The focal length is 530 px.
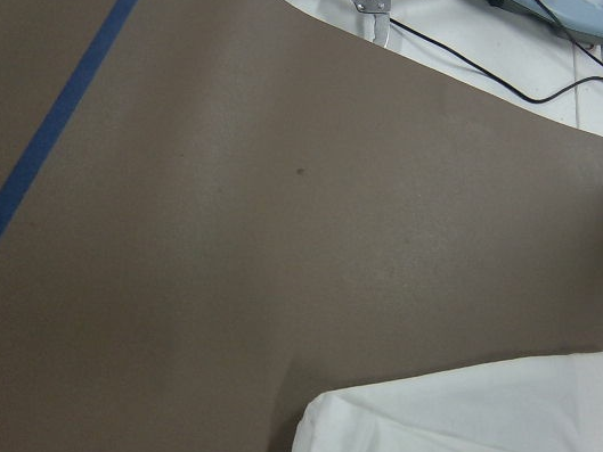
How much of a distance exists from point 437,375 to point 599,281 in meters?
0.136

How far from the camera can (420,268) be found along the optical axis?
0.939ft

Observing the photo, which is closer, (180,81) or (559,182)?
(180,81)

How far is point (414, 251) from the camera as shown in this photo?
29.0 centimetres

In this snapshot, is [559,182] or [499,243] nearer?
[499,243]

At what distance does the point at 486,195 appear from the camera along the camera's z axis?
322 millimetres

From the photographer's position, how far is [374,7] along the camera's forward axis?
0.475 m

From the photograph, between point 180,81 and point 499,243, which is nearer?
point 180,81

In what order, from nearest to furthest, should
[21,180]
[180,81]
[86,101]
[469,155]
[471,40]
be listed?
[21,180] → [86,101] → [180,81] → [469,155] → [471,40]

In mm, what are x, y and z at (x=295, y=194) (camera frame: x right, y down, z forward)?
(-3, -17, 281)

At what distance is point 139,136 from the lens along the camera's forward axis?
0.879 ft

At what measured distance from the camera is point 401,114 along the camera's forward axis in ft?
1.076

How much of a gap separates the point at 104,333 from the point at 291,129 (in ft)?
0.475

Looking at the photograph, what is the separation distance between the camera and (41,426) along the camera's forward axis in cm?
20.6

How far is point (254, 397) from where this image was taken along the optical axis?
0.233 metres

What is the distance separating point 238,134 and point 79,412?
6.01 inches

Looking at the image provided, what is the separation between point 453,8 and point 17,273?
0.499 metres

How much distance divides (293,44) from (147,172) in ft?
0.418

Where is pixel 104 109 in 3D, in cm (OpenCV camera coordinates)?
(-9.8, -5.8, 26.8)

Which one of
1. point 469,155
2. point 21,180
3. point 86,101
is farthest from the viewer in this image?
point 469,155

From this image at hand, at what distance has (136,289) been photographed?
0.237 metres

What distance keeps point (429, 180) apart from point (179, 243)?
151 millimetres

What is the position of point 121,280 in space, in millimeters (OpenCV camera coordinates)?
(-79, 24, 237)
